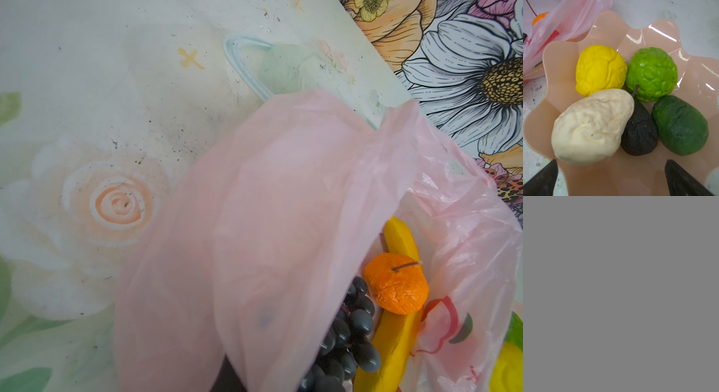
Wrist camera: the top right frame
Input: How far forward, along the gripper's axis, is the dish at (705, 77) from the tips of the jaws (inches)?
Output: ~3.9in
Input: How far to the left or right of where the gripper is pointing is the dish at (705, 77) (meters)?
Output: 0.139m to the right
